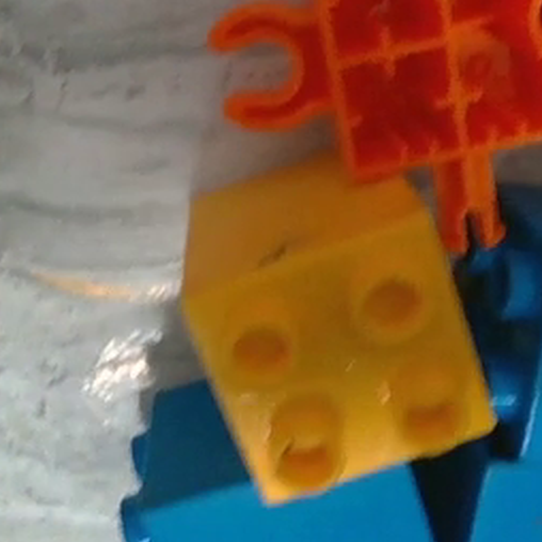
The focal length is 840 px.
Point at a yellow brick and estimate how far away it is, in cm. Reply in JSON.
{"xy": [323, 316], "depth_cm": 10.0}
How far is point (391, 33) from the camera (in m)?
0.108
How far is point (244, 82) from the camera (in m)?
0.131
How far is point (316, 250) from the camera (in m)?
0.099
